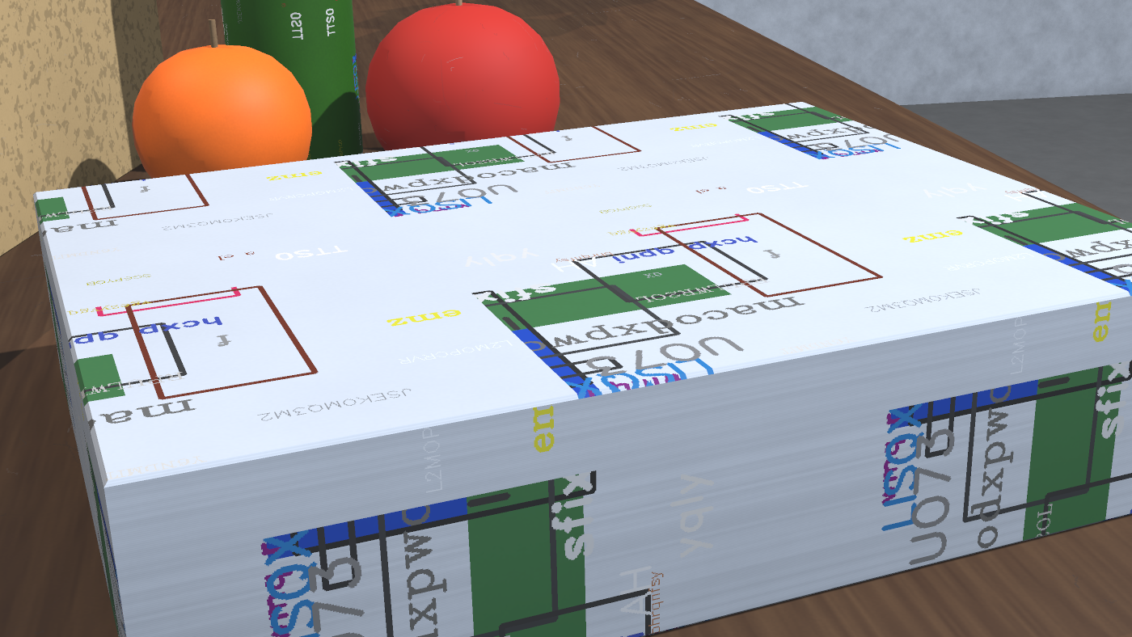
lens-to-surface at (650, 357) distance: 27.4 centimetres
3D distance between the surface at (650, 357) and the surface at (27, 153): 34.2 centimetres
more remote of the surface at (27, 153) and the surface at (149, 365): The surface at (27, 153)
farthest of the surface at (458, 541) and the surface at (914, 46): The surface at (914, 46)
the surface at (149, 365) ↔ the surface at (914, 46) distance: 409.1 centimetres
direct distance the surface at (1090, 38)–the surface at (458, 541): 431.2 centimetres
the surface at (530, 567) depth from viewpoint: 26.7 centimetres
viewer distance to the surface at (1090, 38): 420.5 centimetres
